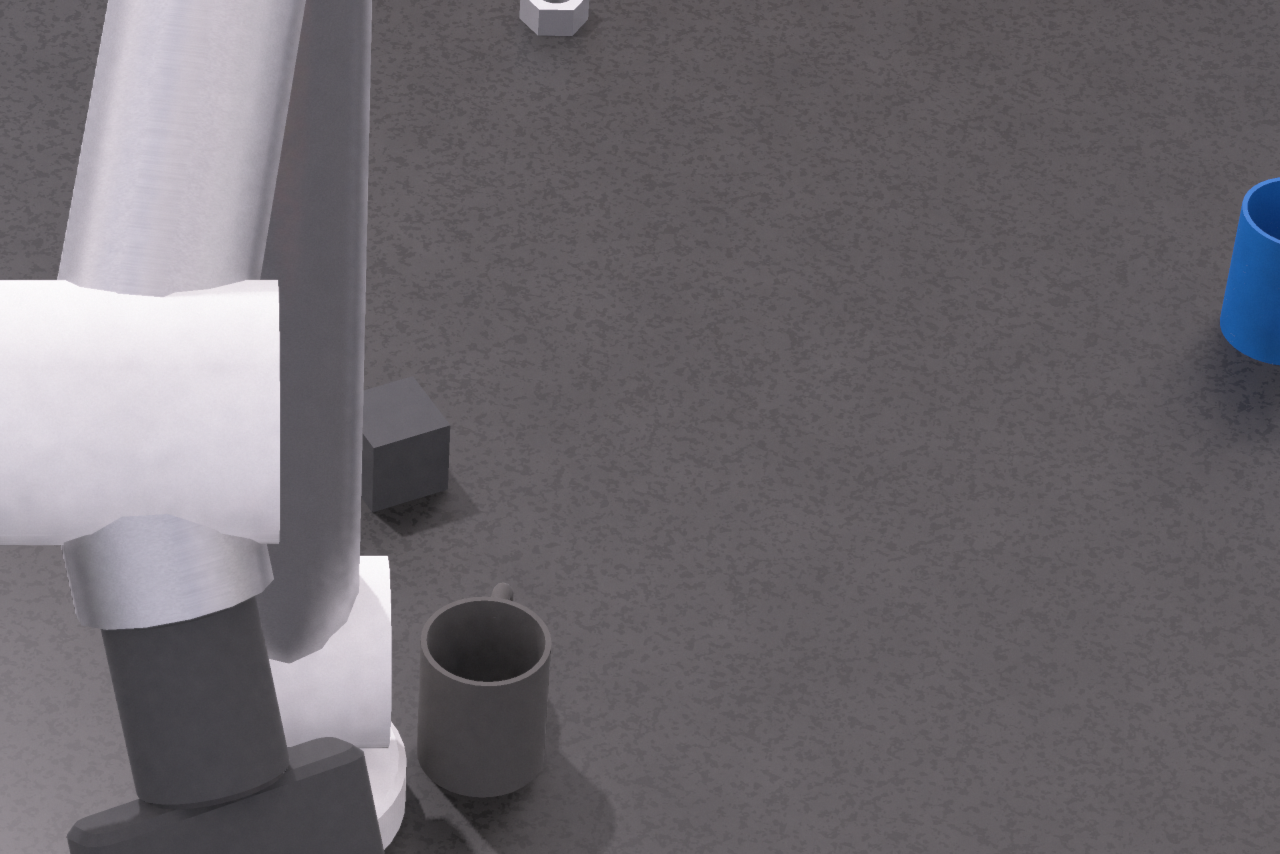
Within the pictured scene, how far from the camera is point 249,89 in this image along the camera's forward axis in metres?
1.479

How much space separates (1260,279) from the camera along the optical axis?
236.2 cm

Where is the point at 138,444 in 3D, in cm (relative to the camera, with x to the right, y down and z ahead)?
(-17.5, 0.6, 141.6)

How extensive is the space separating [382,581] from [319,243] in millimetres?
243

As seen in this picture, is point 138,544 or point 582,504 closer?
point 138,544

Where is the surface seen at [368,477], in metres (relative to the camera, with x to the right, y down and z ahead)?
(-0.149, 0.028, 2.234)

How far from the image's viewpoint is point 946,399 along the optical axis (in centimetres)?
235.0

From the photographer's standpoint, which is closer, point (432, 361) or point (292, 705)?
point (292, 705)

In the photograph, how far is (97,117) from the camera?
1479mm

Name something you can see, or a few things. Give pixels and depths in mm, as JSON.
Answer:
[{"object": "mug", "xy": [483, 695], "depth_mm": 2034}]

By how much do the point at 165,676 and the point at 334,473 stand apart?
1.442 feet

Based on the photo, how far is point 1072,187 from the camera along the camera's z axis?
2515 millimetres

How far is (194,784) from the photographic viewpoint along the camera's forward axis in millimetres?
1463

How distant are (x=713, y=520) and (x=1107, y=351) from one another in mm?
288

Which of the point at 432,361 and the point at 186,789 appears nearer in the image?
the point at 186,789

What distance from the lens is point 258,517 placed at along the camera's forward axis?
1.439 m

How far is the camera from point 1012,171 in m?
2.525

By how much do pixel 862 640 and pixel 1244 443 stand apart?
29.0 centimetres
